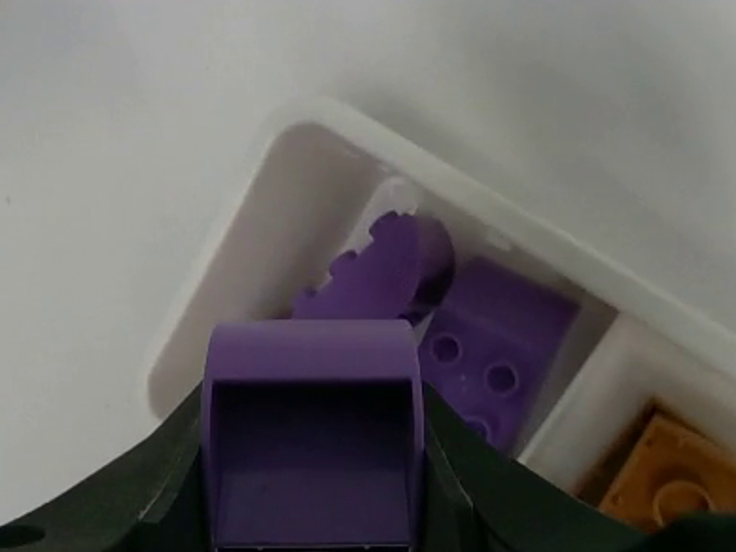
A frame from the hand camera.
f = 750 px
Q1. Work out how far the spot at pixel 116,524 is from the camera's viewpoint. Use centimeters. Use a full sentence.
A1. In camera coordinates, the spot at pixel 116,524 has a depth of 7.5 centimeters.

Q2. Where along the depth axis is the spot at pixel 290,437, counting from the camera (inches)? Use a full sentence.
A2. The distance between the lens and the spot at pixel 290,437 is 4.4 inches.

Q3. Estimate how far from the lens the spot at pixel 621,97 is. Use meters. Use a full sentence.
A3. The spot at pixel 621,97 lies at roughly 0.206 meters from the camera.

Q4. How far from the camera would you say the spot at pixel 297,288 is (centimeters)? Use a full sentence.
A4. The z-distance from the camera to the spot at pixel 297,288 is 22.2 centimeters.

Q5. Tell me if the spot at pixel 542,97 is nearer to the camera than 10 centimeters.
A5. Nope

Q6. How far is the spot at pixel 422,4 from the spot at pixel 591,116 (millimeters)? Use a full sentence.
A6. Measured in 3D, the distance from the spot at pixel 422,4 to the spot at pixel 591,116 is 61 millimeters.

